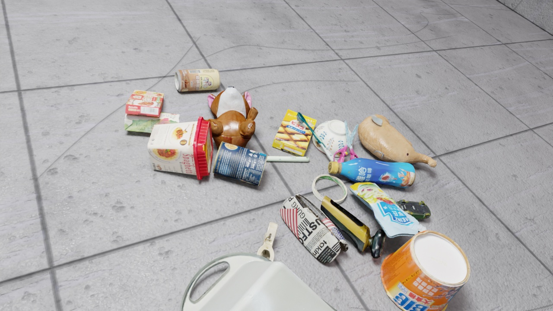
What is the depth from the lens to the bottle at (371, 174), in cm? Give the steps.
Edge pixels: (328, 165), (415, 176)
Physical span parallel to the image plane ≈ 21.9 cm
Apparent span = √((415 − 328)² + (176 − 165)²) = 88 px
Focal length ≈ 400 px
Depth = focal length × physical span / apparent span = 400 × 21.9 / 88 = 99.5 cm
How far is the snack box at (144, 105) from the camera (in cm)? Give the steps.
Edge pixels: (127, 101), (162, 105)
Physical span parallel to the image plane ≈ 8.6 cm
Apparent span = √((162 − 127)² + (105 − 101)²) = 35 px
Depth = focal length × physical span / apparent span = 400 × 8.6 / 35 = 98.3 cm
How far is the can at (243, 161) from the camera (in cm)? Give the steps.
Edge pixels: (215, 156), (263, 170)
Physical span parallel to the image plane ≈ 11.4 cm
Apparent span = √((263 − 215)² + (170 − 156)²) = 50 px
Depth = focal length × physical span / apparent span = 400 × 11.4 / 50 = 91.2 cm
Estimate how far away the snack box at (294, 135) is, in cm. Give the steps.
Edge pixels: (298, 112), (283, 150)
Physical span parallel to the image plane ≈ 11.0 cm
Apparent span = √((298 − 283)² + (150 − 112)²) = 41 px
Depth = focal length × physical span / apparent span = 400 × 11.0 / 41 = 107.3 cm
